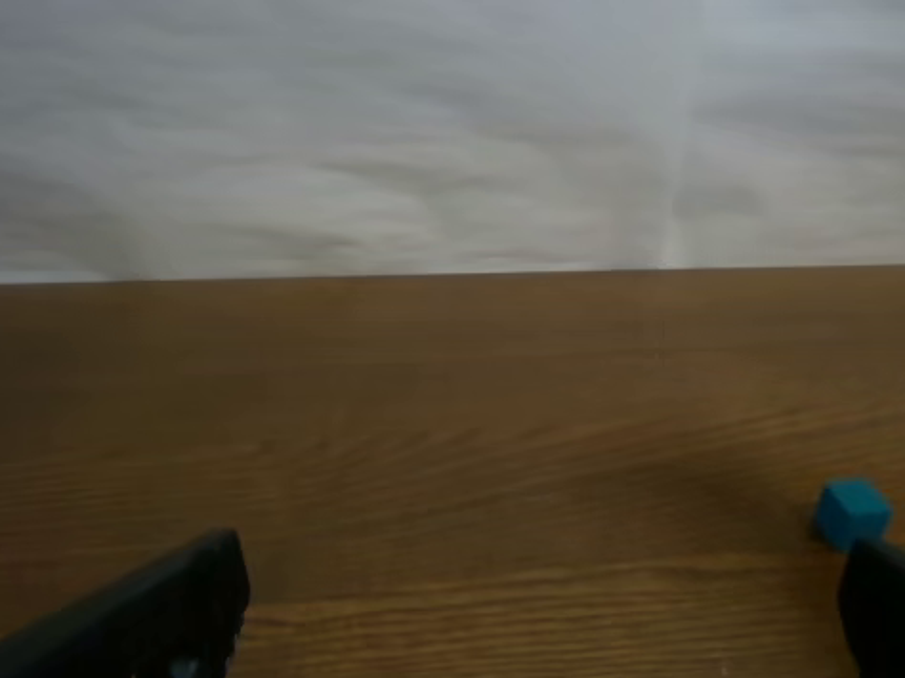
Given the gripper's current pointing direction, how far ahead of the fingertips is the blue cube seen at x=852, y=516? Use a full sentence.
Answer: In the pointing direction, the distance still to close between the jaws and the blue cube seen at x=852, y=516 is 19.4 centimeters.
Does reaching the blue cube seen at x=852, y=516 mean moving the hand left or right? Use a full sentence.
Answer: To line up with the blue cube seen at x=852, y=516, the gripper must shift right.
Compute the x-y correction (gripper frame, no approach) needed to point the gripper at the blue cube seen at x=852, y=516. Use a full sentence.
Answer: To line the gripper up with the blue cube seen at x=852, y=516 in its own frame, it should move 15.8 centimeters right and 15.6 centimeters down.
